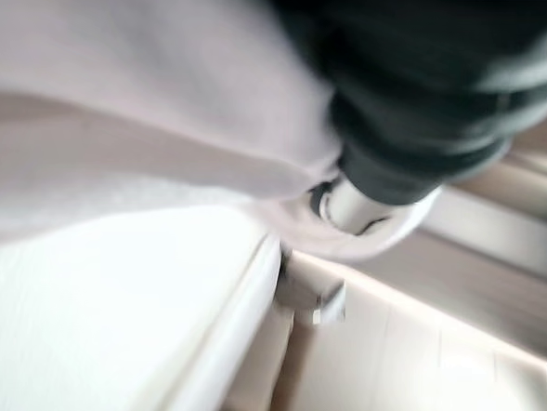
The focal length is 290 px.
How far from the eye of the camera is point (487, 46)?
0.202 feet

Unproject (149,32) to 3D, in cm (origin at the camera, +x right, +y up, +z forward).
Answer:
(-2.9, 4.1, 7.3)

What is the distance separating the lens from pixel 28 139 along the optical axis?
89mm

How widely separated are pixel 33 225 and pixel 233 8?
0.315 feet

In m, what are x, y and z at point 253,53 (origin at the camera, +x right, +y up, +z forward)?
(-0.006, 0.042, 0.084)

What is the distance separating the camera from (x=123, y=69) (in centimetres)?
7.8

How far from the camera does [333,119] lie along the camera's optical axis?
0.104m

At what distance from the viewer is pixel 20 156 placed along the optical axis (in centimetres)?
9.0

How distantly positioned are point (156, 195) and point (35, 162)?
3.5 centimetres

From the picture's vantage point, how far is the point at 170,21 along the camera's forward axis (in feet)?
0.239

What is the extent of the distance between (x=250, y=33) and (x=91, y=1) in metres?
0.036

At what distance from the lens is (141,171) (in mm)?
106

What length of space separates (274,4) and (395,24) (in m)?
0.040

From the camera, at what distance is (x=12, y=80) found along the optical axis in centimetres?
7.5

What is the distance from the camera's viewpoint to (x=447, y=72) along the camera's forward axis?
0.077 metres

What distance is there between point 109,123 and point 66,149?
1.5cm

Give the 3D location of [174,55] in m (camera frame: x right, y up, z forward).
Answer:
(-0.026, 0.039, 0.079)

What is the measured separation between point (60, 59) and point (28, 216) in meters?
0.055
